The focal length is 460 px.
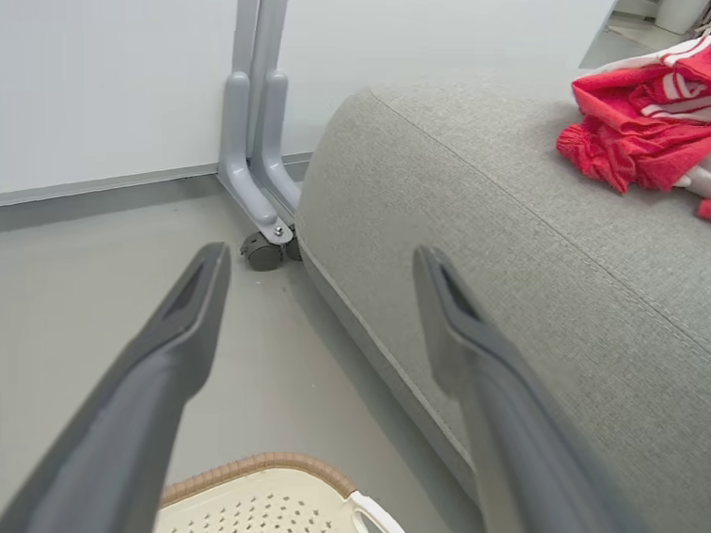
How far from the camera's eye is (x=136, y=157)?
0.654 m

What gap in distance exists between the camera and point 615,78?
15.88 inches

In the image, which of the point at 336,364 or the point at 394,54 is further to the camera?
the point at 394,54

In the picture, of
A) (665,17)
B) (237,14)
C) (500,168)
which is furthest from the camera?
(665,17)

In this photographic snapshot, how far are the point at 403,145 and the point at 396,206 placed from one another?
61mm

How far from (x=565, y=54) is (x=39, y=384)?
1295 mm

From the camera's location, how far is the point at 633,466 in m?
0.327

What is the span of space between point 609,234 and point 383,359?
0.846ft

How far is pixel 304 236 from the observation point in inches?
23.23

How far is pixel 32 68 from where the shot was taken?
0.492 m

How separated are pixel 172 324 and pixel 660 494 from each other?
360mm

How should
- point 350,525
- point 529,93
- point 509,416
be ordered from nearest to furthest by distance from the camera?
point 509,416 → point 350,525 → point 529,93

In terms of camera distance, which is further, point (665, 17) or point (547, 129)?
point (665, 17)

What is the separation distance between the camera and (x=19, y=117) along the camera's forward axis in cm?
51.7

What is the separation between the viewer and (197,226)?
73.4 cm

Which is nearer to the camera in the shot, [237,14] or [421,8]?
[237,14]

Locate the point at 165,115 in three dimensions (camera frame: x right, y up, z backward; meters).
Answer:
(-0.276, 0.221, -0.636)

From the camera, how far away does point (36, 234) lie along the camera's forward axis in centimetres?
62.8

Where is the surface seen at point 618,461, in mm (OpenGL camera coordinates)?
(176, -130, -333)

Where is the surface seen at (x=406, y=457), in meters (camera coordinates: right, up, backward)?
(0.059, -0.220, -0.558)

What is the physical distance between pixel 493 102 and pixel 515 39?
2.190ft

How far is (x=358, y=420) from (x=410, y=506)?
10.5cm

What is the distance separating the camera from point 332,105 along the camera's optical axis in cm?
82.1
